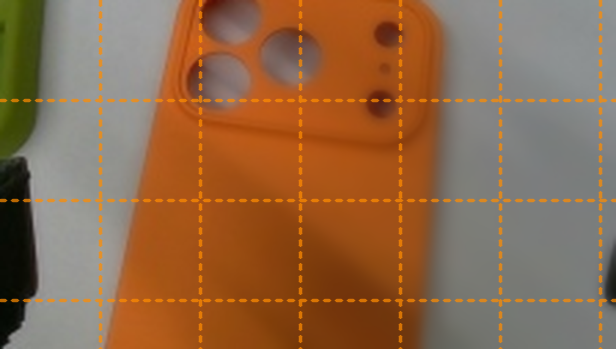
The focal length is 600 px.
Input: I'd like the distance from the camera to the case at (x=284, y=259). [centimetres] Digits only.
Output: 15.0
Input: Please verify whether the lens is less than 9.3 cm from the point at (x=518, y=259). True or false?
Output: false
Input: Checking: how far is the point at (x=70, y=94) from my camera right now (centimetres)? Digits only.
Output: 16.9
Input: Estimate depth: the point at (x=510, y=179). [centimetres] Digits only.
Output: 16.6
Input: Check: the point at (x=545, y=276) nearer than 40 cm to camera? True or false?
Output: true
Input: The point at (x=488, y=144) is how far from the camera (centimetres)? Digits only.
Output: 16.9
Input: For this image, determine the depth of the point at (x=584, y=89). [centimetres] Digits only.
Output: 17.2
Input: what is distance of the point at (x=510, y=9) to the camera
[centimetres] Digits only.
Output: 17.8
